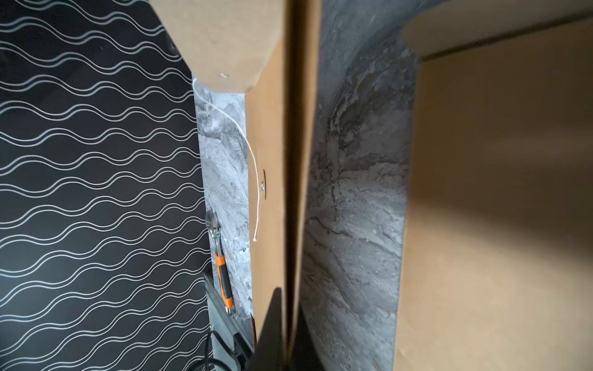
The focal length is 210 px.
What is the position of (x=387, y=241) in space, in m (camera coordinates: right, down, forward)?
(0.067, 0.038, 0.139)

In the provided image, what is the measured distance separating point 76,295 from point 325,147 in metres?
0.560

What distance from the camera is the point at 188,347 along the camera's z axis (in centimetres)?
55.9

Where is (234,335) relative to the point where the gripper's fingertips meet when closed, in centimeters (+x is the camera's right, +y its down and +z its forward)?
(-10.5, 23.1, 31.1)

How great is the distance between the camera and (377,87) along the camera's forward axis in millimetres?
130

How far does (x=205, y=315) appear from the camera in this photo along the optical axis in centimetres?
58.1

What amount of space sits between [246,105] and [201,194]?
35.1 centimetres

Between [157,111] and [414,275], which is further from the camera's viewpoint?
[157,111]

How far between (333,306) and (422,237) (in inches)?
4.28

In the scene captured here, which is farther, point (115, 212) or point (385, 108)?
point (115, 212)

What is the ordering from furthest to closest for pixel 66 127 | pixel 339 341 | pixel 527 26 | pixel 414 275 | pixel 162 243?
pixel 162 243 → pixel 66 127 → pixel 339 341 → pixel 414 275 → pixel 527 26

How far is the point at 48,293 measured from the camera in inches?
15.13

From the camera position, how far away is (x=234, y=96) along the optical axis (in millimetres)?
290

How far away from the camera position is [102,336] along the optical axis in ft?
1.449

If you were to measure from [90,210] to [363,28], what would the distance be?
53.7cm

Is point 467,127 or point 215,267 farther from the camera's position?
point 215,267

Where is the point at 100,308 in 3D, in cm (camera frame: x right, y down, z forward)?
(-39.2, 24.9, 43.5)

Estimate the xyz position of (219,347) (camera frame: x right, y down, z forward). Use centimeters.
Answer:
(-16.8, 38.1, 51.1)

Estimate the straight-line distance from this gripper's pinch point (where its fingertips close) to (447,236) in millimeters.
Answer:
90

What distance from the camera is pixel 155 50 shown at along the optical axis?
1.464ft

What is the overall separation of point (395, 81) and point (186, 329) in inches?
27.06

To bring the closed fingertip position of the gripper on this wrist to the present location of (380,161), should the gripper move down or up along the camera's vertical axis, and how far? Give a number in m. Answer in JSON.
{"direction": "up", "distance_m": 0.063}

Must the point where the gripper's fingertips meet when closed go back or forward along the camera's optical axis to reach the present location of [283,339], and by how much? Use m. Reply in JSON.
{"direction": "back", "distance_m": 0.028}

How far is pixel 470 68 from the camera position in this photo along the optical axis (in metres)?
0.094

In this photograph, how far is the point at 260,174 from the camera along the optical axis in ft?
0.764

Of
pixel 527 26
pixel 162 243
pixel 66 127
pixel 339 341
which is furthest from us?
pixel 162 243

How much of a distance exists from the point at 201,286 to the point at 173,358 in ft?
0.575
